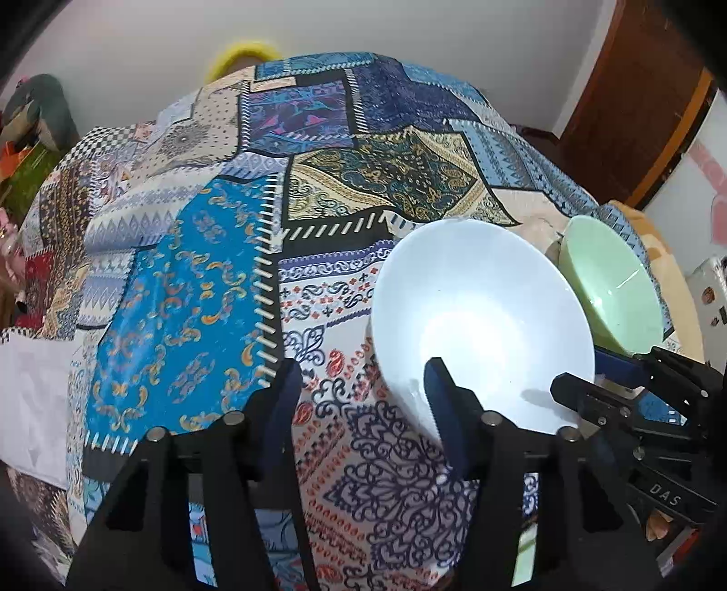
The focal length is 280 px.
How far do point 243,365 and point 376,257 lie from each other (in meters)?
0.112

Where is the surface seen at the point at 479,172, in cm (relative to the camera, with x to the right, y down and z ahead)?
(14.0, -14.7, 29.8)

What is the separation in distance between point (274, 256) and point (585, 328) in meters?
0.214

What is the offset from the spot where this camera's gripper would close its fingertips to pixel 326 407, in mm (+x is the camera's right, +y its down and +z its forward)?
(-21, 30, 19)

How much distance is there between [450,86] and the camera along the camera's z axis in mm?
420

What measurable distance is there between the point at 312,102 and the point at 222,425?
1.425 ft

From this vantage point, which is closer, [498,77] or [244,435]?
[244,435]

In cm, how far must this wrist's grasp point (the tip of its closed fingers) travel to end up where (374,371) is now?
2.3

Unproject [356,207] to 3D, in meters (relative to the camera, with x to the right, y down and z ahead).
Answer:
(-0.006, -0.069, 0.217)

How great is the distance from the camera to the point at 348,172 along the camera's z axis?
240mm

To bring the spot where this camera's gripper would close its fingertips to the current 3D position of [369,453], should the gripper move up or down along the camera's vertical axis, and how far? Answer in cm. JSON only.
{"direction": "down", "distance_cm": 5.1}

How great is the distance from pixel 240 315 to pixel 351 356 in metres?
0.080

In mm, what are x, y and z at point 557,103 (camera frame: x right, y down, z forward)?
(1353, -1328, 1251)

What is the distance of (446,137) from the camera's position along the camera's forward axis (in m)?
0.315

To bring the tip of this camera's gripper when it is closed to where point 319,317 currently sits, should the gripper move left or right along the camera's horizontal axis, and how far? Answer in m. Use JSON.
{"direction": "left", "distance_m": 0.028}

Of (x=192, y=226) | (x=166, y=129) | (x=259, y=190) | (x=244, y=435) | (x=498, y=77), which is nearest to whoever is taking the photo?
(x=244, y=435)

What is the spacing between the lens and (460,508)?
0.106 meters

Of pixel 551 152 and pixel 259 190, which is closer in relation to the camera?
pixel 259 190

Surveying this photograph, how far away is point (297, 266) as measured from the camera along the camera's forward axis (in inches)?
7.41

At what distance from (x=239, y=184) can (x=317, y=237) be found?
11.1cm

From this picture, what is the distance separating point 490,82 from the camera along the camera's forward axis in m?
1.113

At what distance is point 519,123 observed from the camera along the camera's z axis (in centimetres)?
142.4

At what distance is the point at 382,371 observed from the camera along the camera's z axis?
0.106 metres

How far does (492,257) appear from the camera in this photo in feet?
0.530

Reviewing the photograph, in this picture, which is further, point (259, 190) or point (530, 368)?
point (259, 190)

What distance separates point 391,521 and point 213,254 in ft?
0.709

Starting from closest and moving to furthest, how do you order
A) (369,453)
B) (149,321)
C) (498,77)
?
(369,453)
(149,321)
(498,77)
